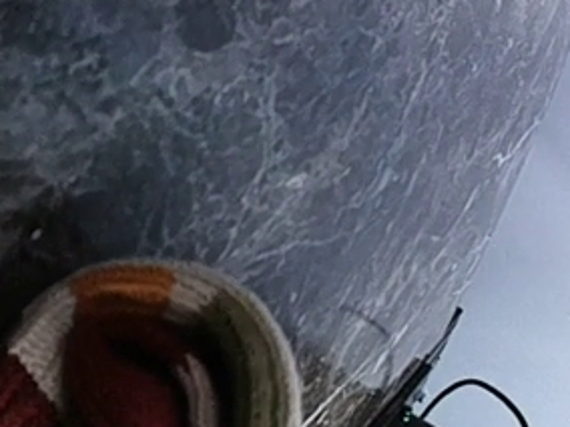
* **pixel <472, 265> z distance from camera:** 61 cm
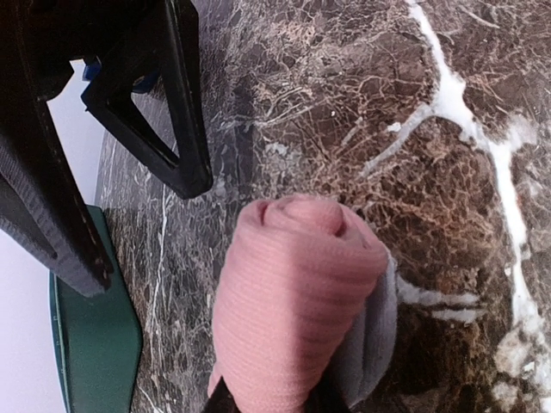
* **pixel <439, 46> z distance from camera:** 9 cm
